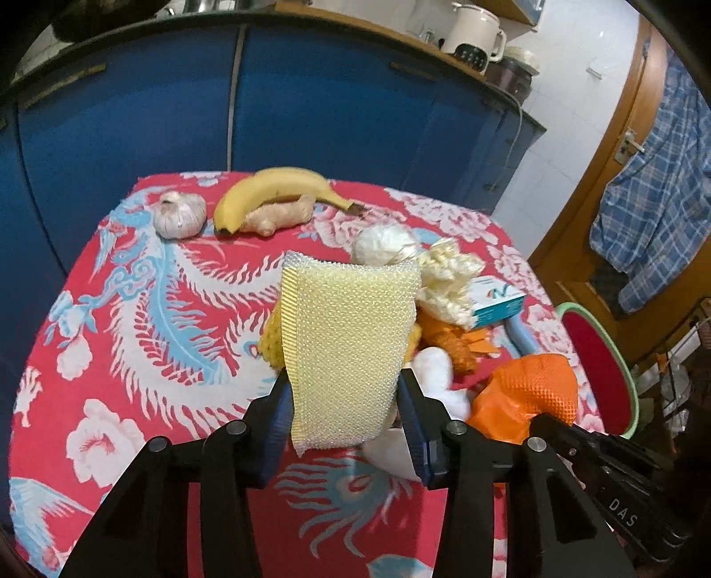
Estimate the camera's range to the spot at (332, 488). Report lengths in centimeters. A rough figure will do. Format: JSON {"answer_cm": 13}
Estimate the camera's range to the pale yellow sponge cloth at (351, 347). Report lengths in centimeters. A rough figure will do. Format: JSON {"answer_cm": 10}
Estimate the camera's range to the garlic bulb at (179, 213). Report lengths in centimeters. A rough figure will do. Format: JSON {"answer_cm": 20}
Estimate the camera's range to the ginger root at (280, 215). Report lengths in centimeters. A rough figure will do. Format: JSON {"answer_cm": 24}
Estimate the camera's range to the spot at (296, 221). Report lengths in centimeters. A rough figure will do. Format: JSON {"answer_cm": 26}
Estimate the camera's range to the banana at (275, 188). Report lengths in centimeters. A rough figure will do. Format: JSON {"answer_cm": 27}
